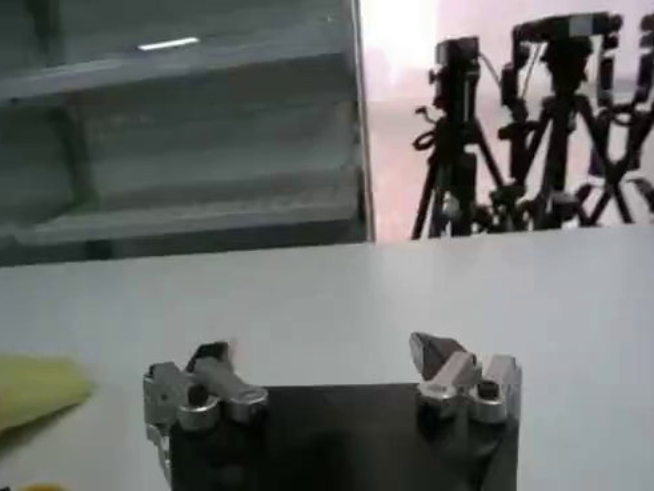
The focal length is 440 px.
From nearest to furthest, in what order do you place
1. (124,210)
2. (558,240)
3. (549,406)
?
(549,406) < (558,240) < (124,210)

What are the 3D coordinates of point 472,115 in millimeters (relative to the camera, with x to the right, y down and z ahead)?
(309, -276, 950)

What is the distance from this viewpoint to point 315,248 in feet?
1.961

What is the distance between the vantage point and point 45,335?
0.441 m

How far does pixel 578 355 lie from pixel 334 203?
2.521 feet

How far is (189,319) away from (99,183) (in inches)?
48.18

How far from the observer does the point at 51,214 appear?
1291 millimetres

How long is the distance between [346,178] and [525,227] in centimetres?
49.7

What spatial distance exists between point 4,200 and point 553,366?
4.536ft

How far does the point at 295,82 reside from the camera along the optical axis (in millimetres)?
1299

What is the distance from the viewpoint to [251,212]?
1065 millimetres

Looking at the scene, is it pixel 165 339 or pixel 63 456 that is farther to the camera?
pixel 165 339

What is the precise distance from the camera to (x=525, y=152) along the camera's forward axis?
3.571ft

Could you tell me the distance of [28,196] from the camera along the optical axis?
4.106ft

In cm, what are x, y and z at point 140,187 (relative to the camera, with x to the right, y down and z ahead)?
(-61.5, -19.0, 144.2)

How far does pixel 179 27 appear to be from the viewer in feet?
4.302

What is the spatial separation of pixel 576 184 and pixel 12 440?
134.9 cm

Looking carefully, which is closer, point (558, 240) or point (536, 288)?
point (536, 288)

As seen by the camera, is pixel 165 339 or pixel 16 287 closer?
pixel 165 339

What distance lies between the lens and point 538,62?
108.8 cm

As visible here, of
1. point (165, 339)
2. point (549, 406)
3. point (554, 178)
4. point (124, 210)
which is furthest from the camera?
point (124, 210)

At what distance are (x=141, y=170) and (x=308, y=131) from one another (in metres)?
0.562

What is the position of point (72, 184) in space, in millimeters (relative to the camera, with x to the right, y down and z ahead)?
(-821, -195, 1402)
